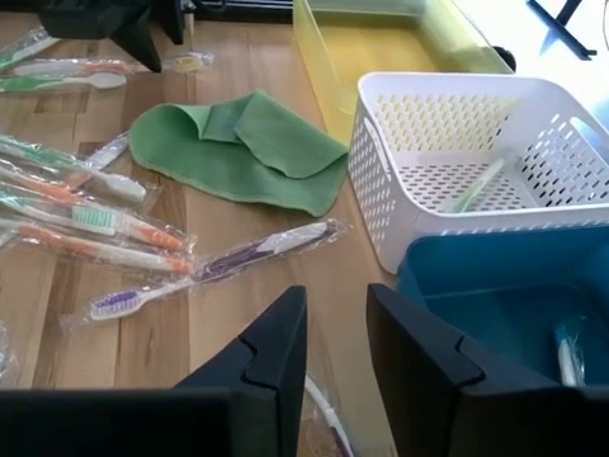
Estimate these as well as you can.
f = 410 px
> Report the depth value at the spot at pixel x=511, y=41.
About 249.1cm
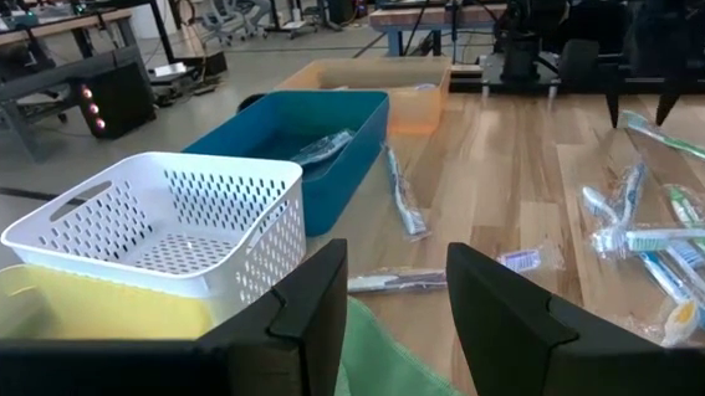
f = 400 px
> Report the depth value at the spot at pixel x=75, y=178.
About 262.7cm
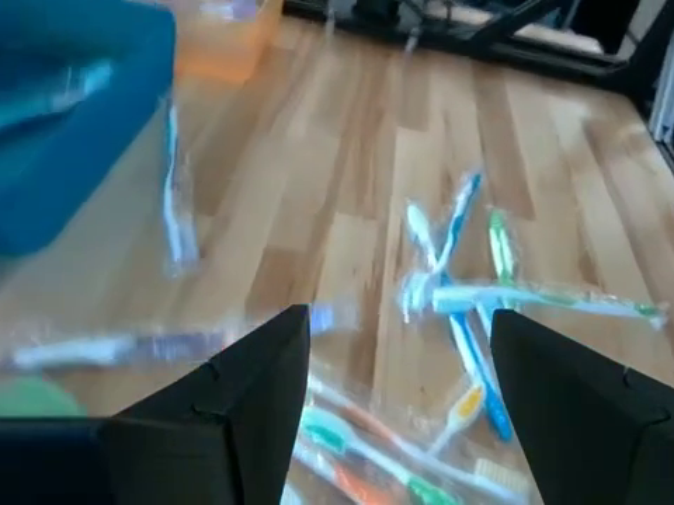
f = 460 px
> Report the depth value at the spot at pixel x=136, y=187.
About 35.5cm
